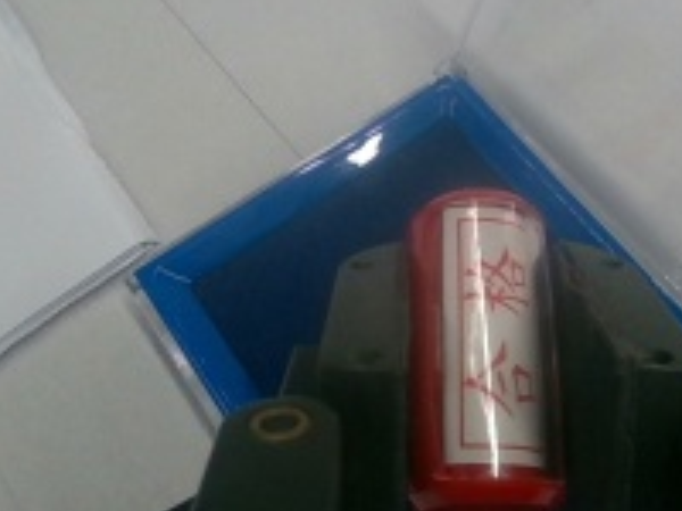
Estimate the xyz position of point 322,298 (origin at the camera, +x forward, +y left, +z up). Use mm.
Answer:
(148, 3, -8)

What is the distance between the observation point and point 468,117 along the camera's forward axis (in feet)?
0.526

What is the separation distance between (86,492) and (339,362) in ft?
0.322

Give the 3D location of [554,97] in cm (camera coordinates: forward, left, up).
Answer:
(17.9, -5.3, 3.9)

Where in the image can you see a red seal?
[479,355]

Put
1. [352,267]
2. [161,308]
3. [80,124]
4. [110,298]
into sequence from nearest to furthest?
[352,267] < [161,308] < [110,298] < [80,124]

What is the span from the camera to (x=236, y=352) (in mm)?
145

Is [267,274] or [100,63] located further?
[100,63]

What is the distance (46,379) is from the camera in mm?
164

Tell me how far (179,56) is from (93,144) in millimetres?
32

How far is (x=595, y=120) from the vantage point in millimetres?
175

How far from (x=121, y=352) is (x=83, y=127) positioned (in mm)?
61

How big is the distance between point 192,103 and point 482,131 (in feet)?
0.248

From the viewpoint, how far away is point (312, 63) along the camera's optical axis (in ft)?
0.629

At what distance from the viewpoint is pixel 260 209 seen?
6.14 inches

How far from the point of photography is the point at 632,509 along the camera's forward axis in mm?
72

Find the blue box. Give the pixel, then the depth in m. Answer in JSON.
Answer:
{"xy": [257, 294], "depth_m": 0.150}

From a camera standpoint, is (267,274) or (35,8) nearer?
(267,274)

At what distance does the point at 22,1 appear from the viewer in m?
0.212
